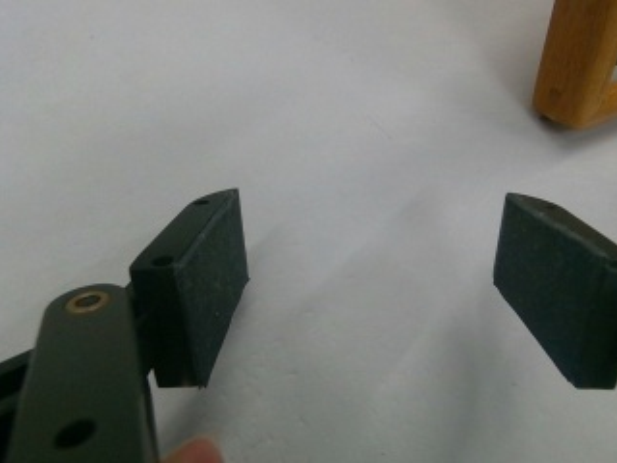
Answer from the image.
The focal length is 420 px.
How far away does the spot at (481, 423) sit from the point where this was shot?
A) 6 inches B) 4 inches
B
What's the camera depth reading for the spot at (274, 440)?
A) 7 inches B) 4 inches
B
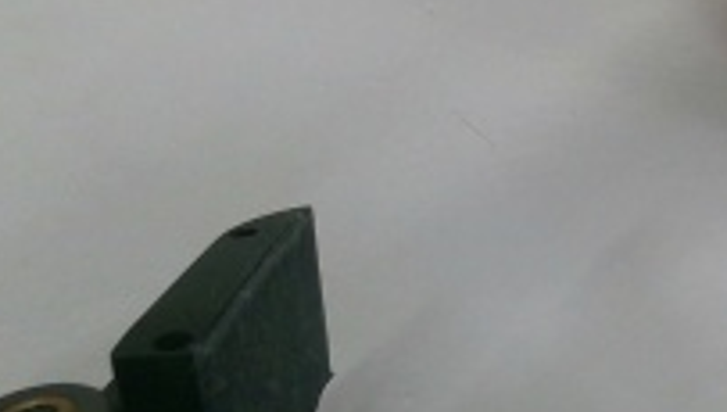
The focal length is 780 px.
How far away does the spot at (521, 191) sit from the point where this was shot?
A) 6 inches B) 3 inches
A
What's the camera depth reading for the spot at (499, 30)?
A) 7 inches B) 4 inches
A
